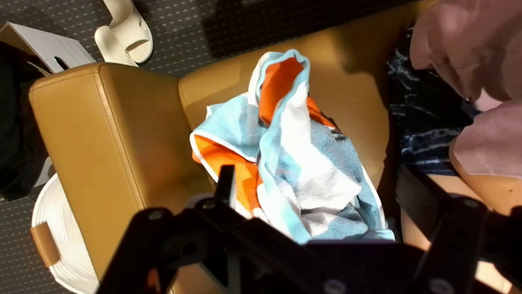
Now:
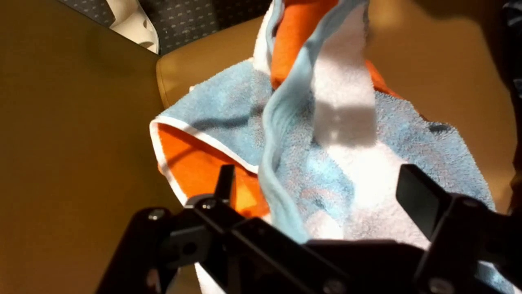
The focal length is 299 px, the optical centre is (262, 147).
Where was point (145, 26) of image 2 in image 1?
[140, 25]
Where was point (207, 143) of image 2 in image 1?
[224, 145]
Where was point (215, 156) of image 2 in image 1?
[228, 152]
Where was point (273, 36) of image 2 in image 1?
[260, 88]
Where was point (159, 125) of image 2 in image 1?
[195, 135]
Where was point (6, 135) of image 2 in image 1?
[144, 152]
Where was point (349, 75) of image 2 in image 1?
[298, 115]
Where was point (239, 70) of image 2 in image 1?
[238, 101]
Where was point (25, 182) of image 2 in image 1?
[153, 172]
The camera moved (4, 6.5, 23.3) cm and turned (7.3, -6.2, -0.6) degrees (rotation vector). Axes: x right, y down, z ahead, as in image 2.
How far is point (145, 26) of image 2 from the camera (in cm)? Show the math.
In image 1: (140, 25)
Lens distortion: small
Without the rotation = (140, 25) rotated by (-7.3, 6.2, 0.6) degrees = (181, 70)
Shift in y = 70 − 26 = 44 px
Pixels from centre = 70 − 147 = -77 px
Depth = (focal length × move down − pixels from centre × move ahead) / shift = (299 × 6.5 − (-77) × 23.3) / 44 = (1943.5 − (-1794.1)) / 44 = 3737.6 / 44 = 84.9 cm
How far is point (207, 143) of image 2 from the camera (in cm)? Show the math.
In image 1: (224, 145)
Lens distortion: small
Without the rotation = (224, 145) rotated by (-7.3, 6.2, 0.6) degrees = (256, 183)
Shift in x = 256 − 207 = 49 px
Pixels from centre = 256 − 262 = -6 px
Depth = (focal length × move right − pixels from centre × move ahead) / shift = (299 × 4 − (-6) × 23.3) / 49 = (1196 − (-139.8)) / 49 = 1335.8 / 49 = 27.3 cm
